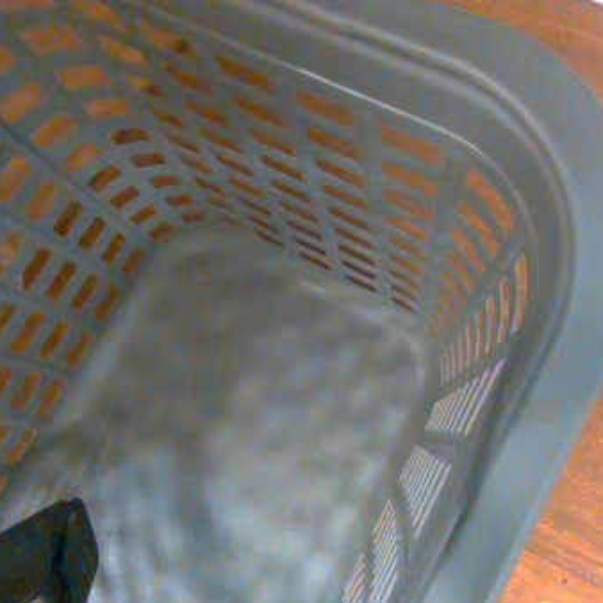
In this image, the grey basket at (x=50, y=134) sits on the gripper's left.
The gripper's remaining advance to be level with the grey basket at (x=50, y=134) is 24.9 centimetres.
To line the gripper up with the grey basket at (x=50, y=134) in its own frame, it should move 17.8 centimetres left and 2.7 centimetres up.
